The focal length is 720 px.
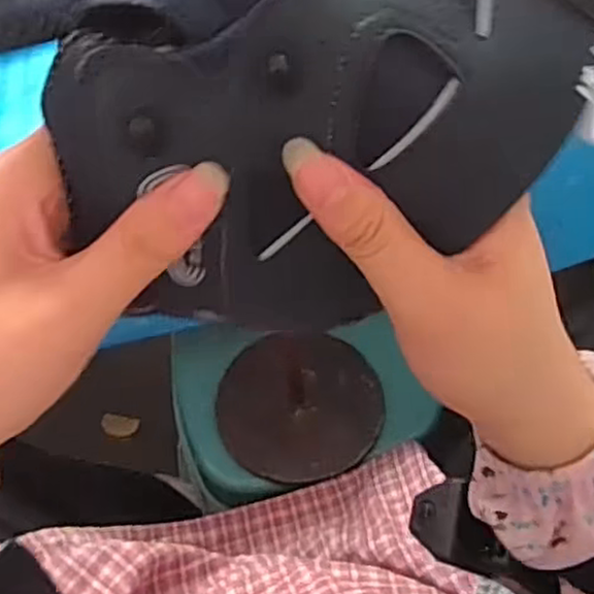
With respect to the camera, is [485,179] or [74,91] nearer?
[74,91]

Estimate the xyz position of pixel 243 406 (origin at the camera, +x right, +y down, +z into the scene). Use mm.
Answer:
(-55, 108, 751)

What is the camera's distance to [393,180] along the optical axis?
21.4 cm

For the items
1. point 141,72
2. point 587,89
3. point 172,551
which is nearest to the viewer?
point 141,72

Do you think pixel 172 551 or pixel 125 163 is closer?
pixel 125 163

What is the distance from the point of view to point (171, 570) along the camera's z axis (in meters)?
0.57

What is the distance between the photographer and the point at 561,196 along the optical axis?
0.68m

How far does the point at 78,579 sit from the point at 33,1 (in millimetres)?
459

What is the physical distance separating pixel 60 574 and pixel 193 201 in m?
0.43

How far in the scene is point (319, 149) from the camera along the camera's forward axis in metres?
0.20

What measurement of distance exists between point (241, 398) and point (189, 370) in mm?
71

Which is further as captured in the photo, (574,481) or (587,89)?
(574,481)

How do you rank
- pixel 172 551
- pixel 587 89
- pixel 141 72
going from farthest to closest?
pixel 172 551
pixel 587 89
pixel 141 72

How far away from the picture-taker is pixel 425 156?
209 mm

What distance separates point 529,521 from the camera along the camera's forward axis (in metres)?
0.26

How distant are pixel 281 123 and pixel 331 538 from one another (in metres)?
0.48

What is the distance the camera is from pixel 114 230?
0.648 ft

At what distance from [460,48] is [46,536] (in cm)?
52.1

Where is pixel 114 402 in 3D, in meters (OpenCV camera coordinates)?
(-0.306, 0.171, 1.232)

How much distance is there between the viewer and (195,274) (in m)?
0.23

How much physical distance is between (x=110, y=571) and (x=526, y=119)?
0.47 meters

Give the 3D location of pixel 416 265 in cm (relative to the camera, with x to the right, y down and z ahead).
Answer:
(3.4, -1.0, 21.0)

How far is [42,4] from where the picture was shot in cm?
18.1
